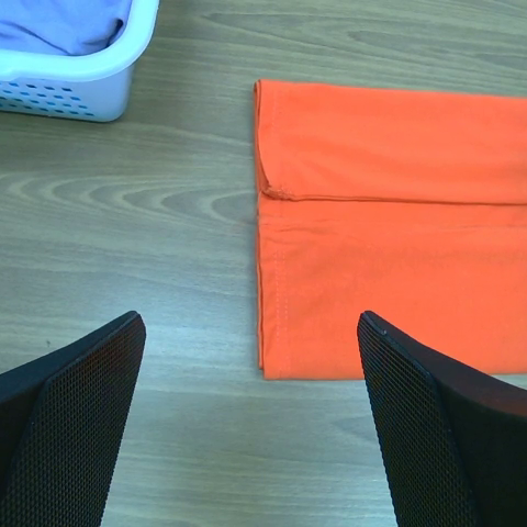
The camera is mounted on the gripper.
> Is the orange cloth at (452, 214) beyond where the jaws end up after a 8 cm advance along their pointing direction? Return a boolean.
true
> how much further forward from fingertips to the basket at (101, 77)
5.3 in
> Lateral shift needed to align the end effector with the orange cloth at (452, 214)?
6.0 in right
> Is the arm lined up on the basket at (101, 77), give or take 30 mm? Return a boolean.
false
